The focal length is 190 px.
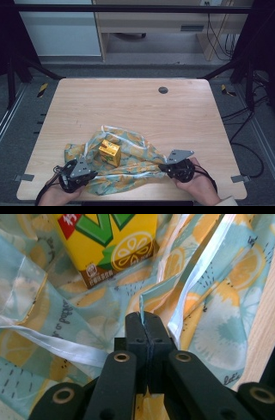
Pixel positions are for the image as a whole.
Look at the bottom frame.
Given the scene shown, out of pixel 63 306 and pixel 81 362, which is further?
pixel 63 306

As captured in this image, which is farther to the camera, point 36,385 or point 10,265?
point 10,265

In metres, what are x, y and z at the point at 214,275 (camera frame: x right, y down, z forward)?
(0.047, -0.026, 0.119)

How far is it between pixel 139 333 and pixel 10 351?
0.081 metres

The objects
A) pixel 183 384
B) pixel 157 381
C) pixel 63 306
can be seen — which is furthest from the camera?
pixel 63 306

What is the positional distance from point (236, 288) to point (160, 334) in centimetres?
6.9

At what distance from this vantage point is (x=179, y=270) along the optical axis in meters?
0.116

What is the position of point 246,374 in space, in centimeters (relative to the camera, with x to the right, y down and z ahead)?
(6.3, 3.3, 11.4)

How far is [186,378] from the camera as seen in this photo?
62 millimetres

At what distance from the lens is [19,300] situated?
13.1 centimetres

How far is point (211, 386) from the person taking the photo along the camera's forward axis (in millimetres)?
58

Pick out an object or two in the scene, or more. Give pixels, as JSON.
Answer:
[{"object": "carton", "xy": [111, 243]}]

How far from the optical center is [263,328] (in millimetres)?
140

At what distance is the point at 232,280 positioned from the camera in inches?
4.97

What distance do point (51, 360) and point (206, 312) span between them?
3.93 inches

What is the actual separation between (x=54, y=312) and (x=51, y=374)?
0.043m

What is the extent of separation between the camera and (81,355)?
9.7 centimetres

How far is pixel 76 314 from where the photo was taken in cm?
13.1
